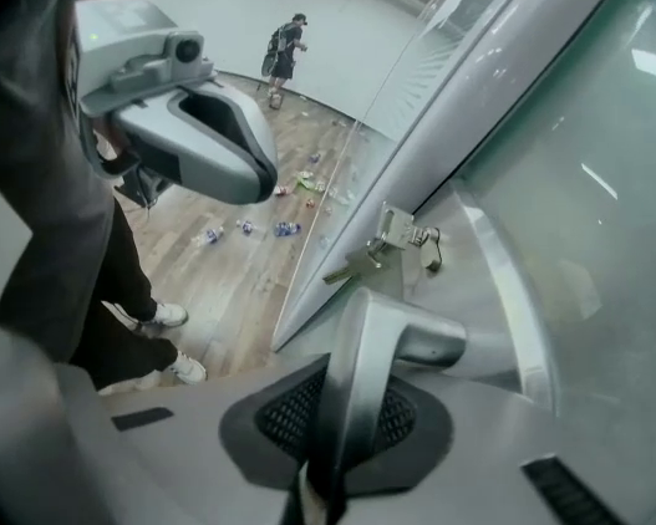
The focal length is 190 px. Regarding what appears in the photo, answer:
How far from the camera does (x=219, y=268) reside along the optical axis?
1232mm

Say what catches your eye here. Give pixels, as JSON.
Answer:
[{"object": "person", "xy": [285, 45]}, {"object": "handle", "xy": [369, 347]}]

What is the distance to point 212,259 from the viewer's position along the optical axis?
1.244m

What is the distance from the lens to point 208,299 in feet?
3.647

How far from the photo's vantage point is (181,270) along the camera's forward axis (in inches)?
44.77

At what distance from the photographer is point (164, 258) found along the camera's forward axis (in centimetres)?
113.7

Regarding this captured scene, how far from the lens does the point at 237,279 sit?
1.233 m
